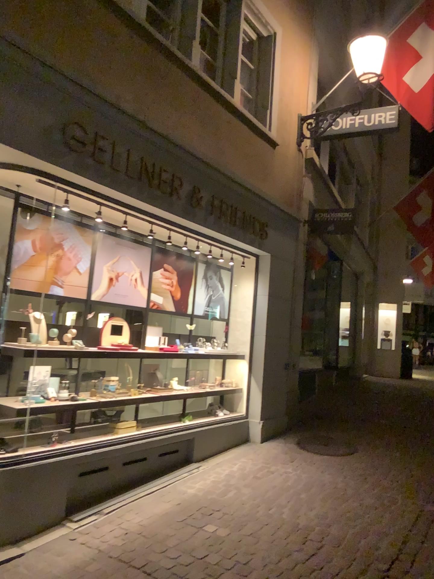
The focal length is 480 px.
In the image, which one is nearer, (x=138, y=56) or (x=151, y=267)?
(x=138, y=56)

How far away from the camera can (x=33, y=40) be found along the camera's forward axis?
3.07m

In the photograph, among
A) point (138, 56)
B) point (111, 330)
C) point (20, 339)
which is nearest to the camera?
point (20, 339)

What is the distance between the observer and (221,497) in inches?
154

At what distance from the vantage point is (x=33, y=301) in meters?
3.88

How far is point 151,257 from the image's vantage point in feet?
16.1

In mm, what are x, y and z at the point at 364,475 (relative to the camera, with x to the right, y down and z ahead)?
(1413, 1833, 4605)

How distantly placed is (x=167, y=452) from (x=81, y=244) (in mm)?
2094

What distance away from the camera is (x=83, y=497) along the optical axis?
3.69m

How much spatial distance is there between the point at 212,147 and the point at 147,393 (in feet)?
8.34

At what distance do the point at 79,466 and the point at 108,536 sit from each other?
600 millimetres

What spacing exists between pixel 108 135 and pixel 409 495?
392cm

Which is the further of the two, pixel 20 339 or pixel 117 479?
pixel 117 479

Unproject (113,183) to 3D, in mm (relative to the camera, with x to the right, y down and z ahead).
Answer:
(-789, -765, 3684)

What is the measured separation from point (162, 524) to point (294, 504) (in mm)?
1088

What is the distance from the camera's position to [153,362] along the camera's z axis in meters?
4.98

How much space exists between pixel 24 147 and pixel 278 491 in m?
3.33

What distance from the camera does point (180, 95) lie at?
444cm

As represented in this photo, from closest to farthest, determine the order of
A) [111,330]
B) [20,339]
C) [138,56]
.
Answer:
[20,339], [138,56], [111,330]

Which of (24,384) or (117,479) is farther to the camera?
(117,479)

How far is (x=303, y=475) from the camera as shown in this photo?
451 cm

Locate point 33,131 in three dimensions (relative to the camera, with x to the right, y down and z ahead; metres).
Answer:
(-1.17, -0.97, 3.08)

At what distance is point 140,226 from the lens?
14.6ft
